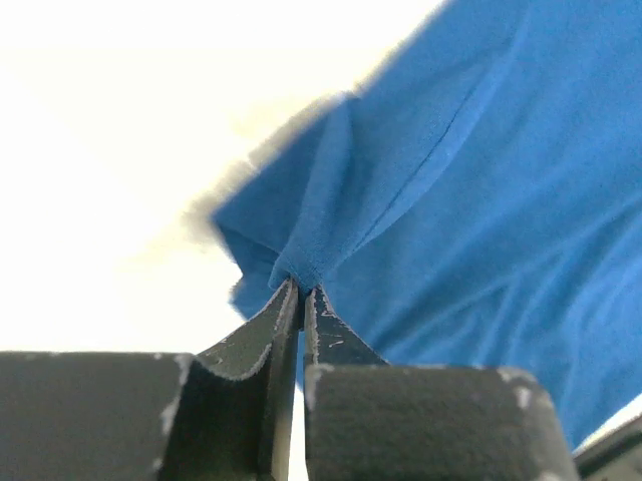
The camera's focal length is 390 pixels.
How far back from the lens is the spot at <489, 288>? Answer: Maybe 235 millimeters.
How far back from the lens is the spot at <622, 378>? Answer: Maybe 298 millimeters.
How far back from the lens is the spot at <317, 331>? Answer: Maybe 94 millimeters.
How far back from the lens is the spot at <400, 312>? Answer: Maybe 236 millimeters.
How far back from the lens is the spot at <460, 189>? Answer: Maybe 218 millimeters.
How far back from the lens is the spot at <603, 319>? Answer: Maybe 275 millimeters.
